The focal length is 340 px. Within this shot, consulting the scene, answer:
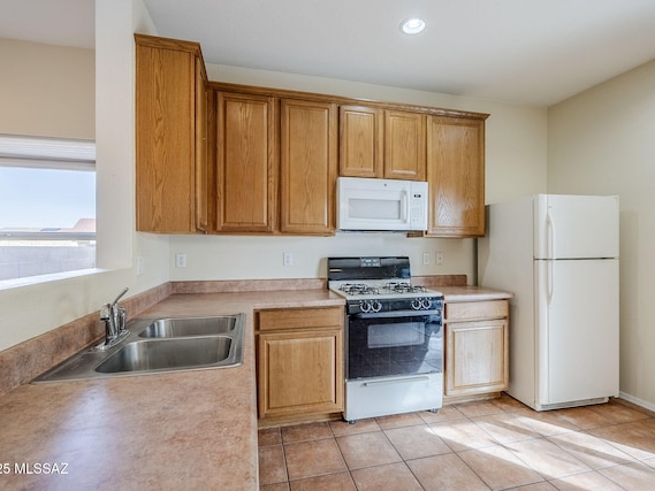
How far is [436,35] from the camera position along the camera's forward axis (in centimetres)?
219

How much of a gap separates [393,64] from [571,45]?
1211mm

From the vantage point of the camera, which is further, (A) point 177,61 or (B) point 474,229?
(B) point 474,229

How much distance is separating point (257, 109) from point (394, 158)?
1097mm

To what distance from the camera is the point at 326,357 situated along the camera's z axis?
228 cm

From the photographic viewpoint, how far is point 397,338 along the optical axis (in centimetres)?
238

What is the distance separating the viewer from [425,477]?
5.85ft

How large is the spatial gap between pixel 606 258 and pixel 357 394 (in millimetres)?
2114

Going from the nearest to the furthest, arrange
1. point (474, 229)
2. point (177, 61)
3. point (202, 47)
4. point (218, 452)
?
point (218, 452) < point (177, 61) < point (202, 47) < point (474, 229)

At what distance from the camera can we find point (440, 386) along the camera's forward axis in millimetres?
2462

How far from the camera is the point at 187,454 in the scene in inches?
24.9

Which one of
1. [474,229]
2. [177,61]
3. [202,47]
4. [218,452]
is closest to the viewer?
[218,452]

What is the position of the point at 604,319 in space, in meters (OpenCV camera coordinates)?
(2.10, 0.56, 2.49)

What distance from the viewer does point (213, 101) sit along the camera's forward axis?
7.71 feet

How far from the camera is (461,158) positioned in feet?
9.24

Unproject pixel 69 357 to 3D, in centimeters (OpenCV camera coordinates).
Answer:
(-87, 38, 117)

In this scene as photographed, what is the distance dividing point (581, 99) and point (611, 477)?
2.93 meters

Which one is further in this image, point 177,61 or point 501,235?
point 501,235

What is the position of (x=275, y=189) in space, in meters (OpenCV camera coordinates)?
(-0.37, -0.41, 2.47)

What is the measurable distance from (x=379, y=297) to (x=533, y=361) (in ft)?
4.15

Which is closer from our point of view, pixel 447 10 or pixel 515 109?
pixel 447 10

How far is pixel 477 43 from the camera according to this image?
2276 mm

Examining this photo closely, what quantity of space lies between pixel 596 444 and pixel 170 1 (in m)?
3.67
